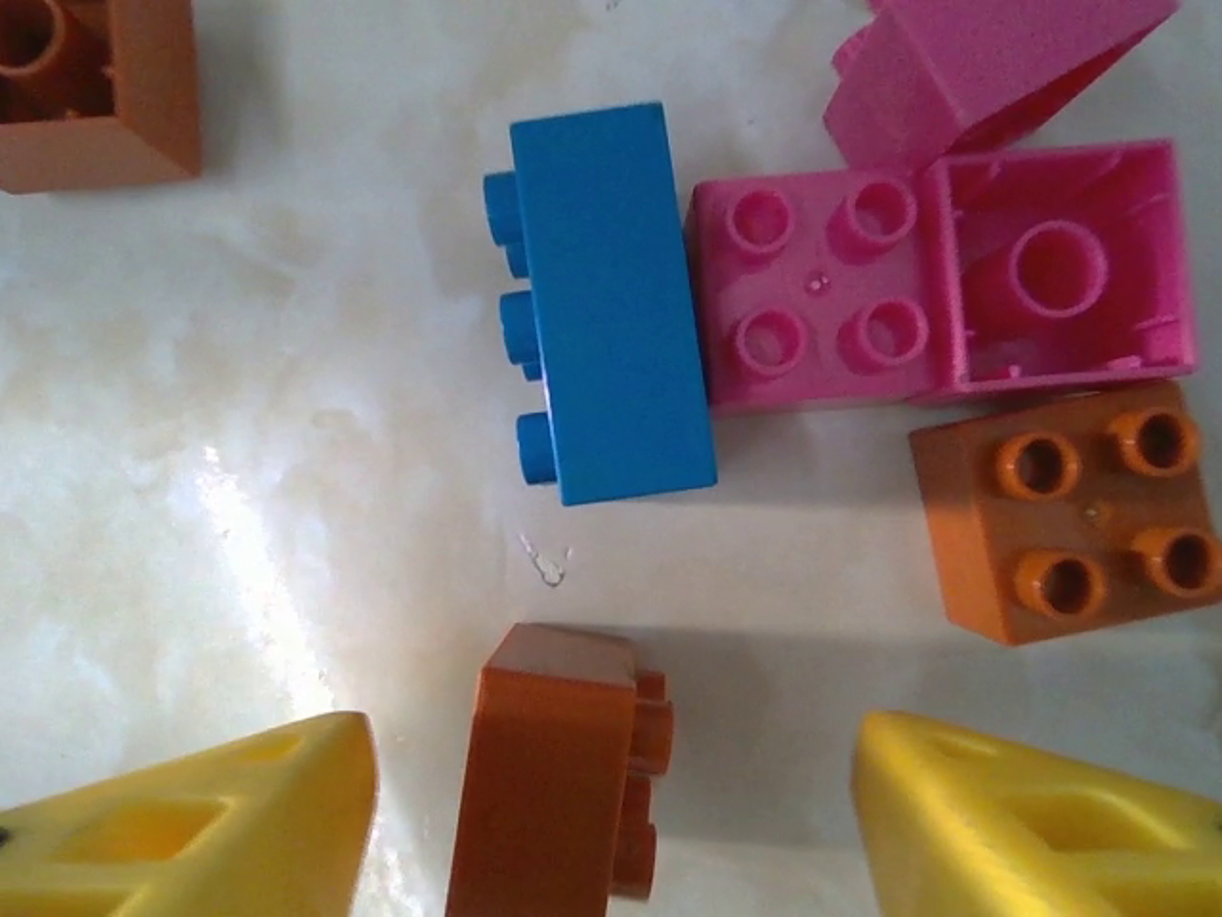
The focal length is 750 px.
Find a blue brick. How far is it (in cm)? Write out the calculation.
Location: (602, 306)
Edge pixels: (569, 116), (624, 500)
Size in the image = √((624 - 569)² + (500 - 116)²) = 388 px
True size ≈ 4.7 cm
Distance = focal length · true size / size in the image = 750 · 4.7 / 388 = 9.1 cm
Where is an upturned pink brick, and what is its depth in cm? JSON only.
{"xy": [1051, 268], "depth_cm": 10.2}
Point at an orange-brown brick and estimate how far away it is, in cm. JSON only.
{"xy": [554, 774], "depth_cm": 8.9}
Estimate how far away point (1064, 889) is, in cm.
5.5
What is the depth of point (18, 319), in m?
0.12
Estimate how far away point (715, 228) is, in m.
0.10
